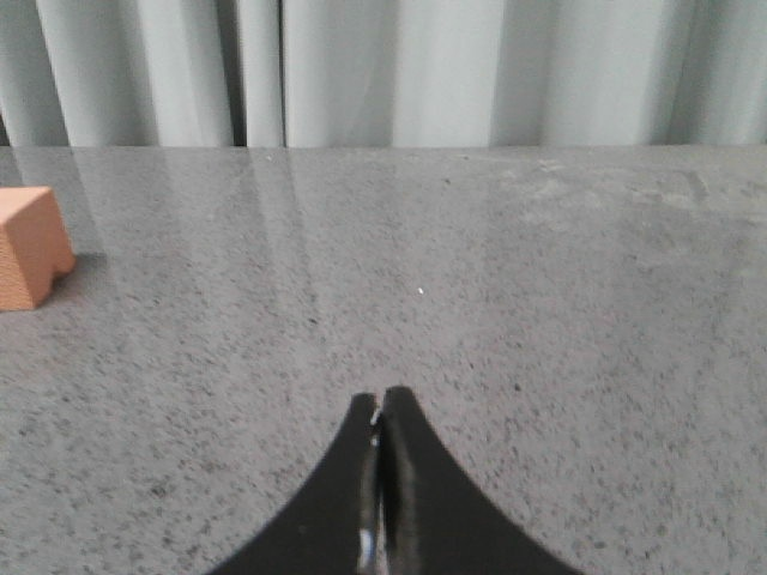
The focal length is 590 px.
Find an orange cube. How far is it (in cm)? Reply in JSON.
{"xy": [30, 246], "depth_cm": 36.7}
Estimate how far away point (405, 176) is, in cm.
57.6
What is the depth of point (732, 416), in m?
0.273
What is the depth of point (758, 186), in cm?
52.9
